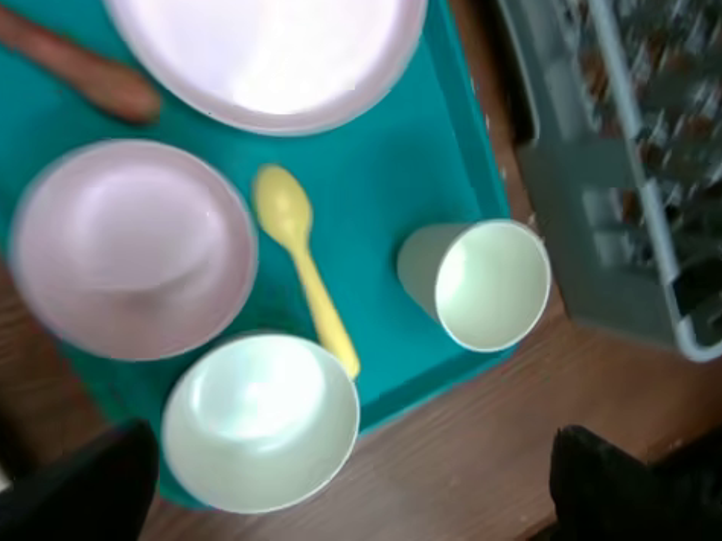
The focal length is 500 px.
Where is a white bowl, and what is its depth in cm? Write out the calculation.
Position in the image: (261, 419)
Edge pixels: (162, 423), (358, 423)
Span in pixels = 358 − 162 = 196 px
True span ≈ 11.9 cm
Distance = focal length × true span ÷ span in pixels = 500 × 11.9 ÷ 196 = 30.4 cm
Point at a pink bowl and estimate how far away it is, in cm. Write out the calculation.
Position in the image: (136, 243)
Edge pixels: (133, 139), (133, 360)
Span in pixels = 360 − 139 = 221 px
True span ≈ 12.1 cm
Distance = focal length × true span ÷ span in pixels = 500 × 12.1 ÷ 221 = 27.4 cm
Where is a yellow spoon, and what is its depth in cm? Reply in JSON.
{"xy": [302, 259], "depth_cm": 33.2}
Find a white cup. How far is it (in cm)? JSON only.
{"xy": [479, 282], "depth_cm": 31.4}
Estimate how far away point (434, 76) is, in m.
0.337
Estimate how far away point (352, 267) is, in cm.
34.8
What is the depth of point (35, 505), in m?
0.061
